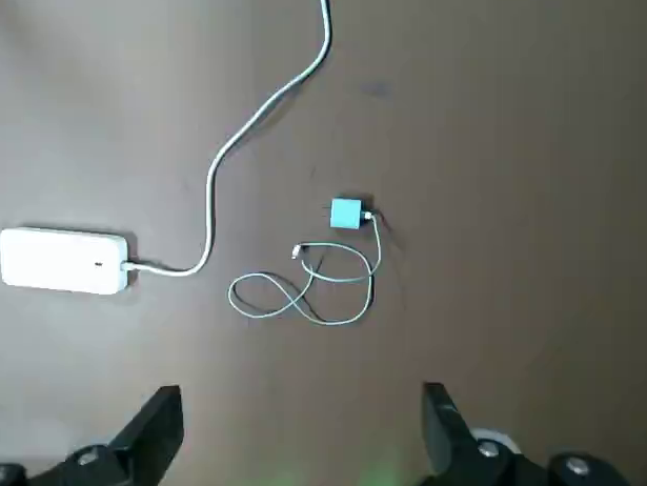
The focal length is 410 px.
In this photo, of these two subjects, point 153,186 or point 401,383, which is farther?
point 401,383

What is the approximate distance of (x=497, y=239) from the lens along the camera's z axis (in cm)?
61.5

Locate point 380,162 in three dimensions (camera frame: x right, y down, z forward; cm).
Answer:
(8.4, -11.9, 60.3)

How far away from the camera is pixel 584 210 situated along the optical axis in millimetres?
603

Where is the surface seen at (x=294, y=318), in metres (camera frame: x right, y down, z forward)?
(-0.046, 0.119, 0.648)

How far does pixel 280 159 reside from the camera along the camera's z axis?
0.607 meters

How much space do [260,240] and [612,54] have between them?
571 millimetres

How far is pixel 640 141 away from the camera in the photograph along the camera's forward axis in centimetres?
58.3

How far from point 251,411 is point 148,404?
60.3 cm

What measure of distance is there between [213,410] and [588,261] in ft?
2.121

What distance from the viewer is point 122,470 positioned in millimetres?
100

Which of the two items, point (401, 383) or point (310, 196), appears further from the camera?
point (401, 383)

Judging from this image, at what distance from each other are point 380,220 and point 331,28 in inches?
11.08

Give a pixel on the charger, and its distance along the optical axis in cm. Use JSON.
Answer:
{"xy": [348, 215], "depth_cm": 59.1}

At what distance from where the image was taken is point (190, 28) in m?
0.580

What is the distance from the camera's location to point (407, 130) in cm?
59.3

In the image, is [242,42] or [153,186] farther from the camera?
[153,186]

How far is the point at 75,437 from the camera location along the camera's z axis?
2.288 feet

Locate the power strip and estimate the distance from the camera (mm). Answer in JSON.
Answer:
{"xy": [62, 262], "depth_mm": 616}
